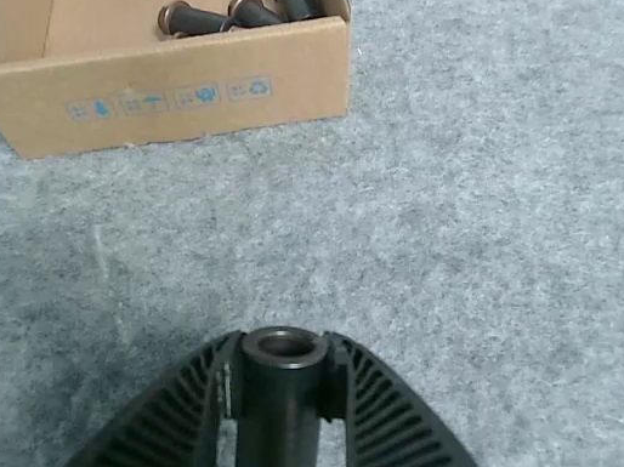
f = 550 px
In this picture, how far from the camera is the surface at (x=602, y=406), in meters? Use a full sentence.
The surface at (x=602, y=406) has a depth from the camera of 0.172 m.
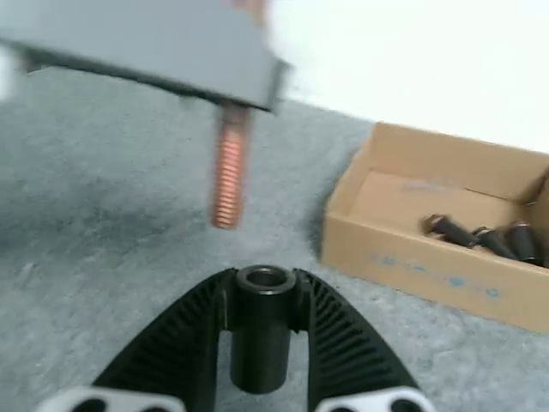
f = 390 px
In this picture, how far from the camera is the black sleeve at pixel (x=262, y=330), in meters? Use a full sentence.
The black sleeve at pixel (x=262, y=330) has a depth from the camera of 0.111 m.
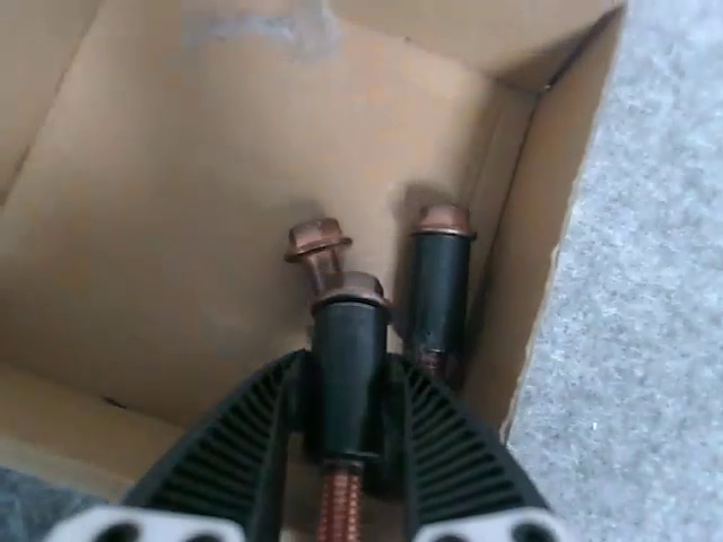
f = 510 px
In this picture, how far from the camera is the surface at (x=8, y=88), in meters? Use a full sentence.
The surface at (x=8, y=88) has a depth from the camera of 0.138 m.
